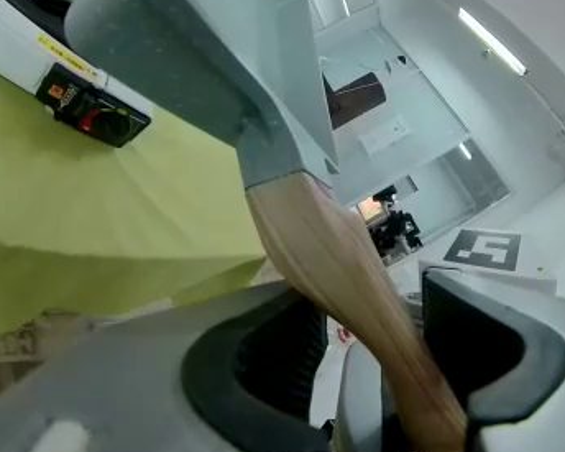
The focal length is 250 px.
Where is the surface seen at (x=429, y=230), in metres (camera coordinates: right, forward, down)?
(3.705, 5.744, 0.301)

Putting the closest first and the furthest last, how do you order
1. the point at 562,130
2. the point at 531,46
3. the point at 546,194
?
the point at 531,46, the point at 562,130, the point at 546,194

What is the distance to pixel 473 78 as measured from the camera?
2.191 m

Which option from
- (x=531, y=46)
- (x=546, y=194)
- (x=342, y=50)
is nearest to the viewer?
(x=531, y=46)

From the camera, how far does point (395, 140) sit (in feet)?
9.814

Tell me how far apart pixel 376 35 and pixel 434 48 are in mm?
1104

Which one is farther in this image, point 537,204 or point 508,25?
point 537,204

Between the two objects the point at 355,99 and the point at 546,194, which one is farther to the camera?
the point at 546,194

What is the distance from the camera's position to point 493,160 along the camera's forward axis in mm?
2271

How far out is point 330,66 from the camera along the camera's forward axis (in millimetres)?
3503

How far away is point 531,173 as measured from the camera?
6.619 ft

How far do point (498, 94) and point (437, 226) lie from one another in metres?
4.202

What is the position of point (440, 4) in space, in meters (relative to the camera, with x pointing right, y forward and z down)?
(1.919, 1.921, -2.904)

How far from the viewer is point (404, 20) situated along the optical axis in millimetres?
2776

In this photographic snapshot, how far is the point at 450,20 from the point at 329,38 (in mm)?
2074

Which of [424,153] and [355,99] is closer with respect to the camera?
[355,99]

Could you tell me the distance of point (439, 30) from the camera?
89.64 inches

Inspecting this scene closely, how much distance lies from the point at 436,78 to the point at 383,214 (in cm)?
395.3

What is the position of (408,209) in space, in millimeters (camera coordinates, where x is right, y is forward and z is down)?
(3270, 6042, -316)

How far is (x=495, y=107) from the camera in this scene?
7.072ft

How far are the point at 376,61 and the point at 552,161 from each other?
10.130 ft

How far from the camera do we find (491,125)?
2.234 metres

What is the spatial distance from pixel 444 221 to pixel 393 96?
13.371 ft
